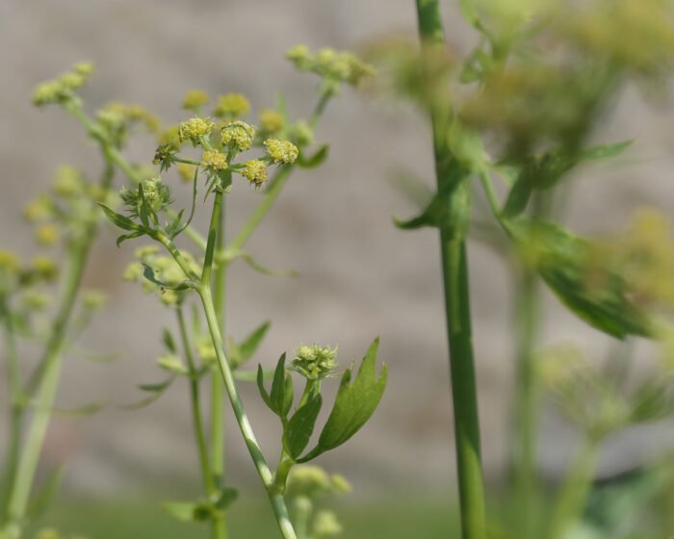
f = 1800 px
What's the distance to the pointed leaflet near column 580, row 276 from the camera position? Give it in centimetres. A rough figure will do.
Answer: 71
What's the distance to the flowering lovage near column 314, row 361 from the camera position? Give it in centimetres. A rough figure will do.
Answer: 64
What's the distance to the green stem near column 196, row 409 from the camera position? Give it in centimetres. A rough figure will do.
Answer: 77
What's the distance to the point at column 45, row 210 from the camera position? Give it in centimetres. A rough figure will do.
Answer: 100
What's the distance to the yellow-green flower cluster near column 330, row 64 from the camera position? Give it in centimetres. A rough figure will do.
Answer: 87
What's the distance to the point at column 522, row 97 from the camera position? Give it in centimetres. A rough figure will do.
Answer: 60
